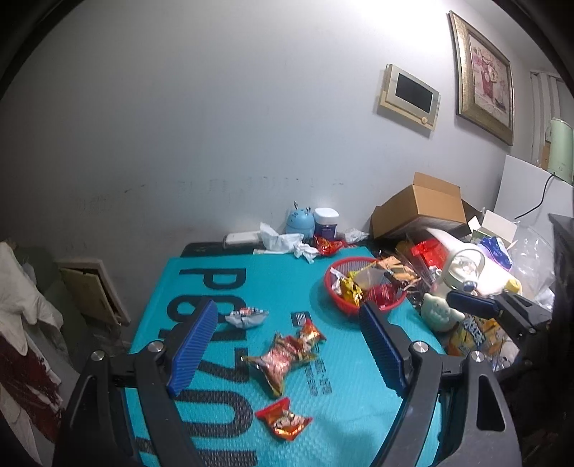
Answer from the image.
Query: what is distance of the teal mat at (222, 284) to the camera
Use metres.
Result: Maybe 0.492 metres.
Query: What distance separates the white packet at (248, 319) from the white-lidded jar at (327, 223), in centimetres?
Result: About 37.8 centimetres, straight-line.
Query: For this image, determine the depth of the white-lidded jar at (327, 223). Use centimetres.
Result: Close to 63.6 centimetres.
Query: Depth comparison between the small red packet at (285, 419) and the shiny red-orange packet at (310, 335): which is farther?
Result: The shiny red-orange packet is the more distant one.
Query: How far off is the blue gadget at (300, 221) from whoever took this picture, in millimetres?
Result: Depth: 618 millimetres.
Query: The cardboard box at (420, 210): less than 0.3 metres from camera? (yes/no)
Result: no
